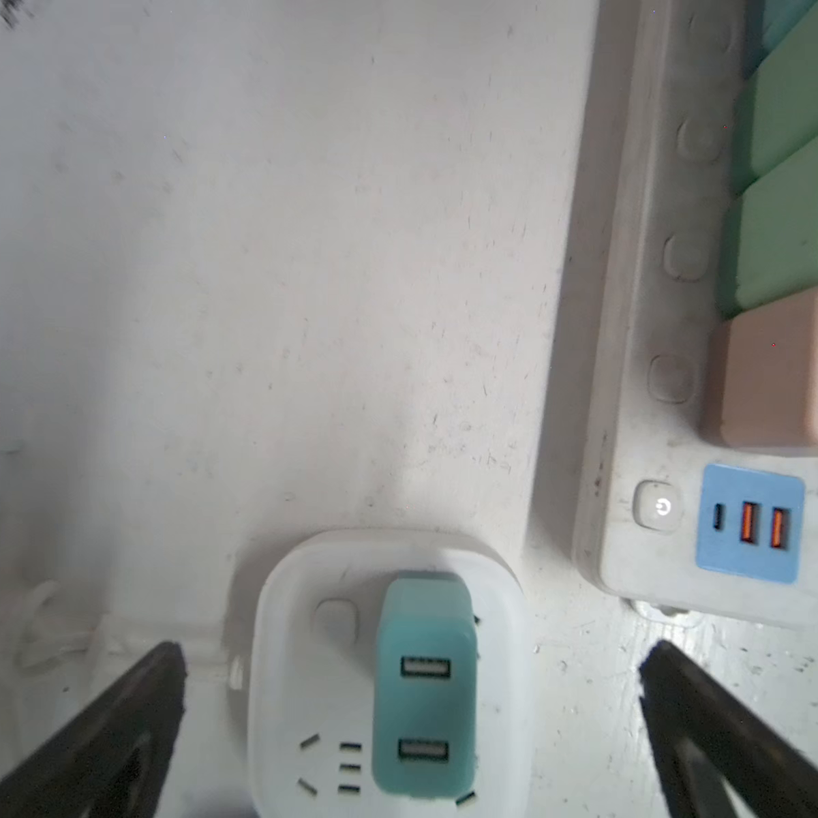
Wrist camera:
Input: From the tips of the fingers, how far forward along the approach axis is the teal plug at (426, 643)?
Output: 1.6cm.
